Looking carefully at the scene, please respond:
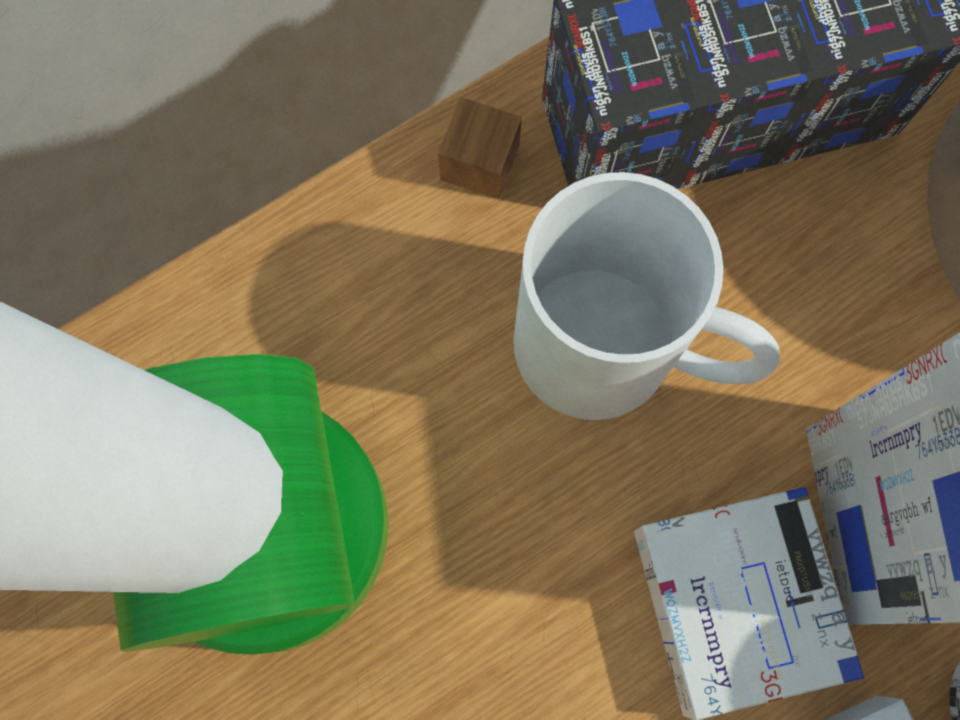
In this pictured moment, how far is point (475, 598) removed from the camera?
1.625ft

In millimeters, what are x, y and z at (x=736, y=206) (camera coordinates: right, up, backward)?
(126, 76, -541)

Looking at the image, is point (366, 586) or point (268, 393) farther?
point (366, 586)

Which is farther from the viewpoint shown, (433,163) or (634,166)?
(433,163)

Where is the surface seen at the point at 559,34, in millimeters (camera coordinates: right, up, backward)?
(34, 140, -474)

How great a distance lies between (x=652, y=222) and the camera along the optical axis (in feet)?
1.490

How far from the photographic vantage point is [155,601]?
0.367 metres

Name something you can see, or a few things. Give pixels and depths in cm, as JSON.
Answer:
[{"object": "mug", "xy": [624, 298], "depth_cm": 52.5}]

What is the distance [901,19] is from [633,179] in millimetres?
146

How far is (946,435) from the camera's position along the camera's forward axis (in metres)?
0.368

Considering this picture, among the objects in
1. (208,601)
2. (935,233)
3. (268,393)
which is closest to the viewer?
(208,601)

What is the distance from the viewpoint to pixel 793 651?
462 millimetres

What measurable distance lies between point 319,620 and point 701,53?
0.286m

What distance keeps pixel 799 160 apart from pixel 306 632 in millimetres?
327

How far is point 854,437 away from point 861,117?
0.523 feet

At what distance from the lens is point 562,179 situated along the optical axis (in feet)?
1.786

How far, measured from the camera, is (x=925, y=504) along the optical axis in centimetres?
39.1

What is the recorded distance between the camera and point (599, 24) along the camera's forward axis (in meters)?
0.462
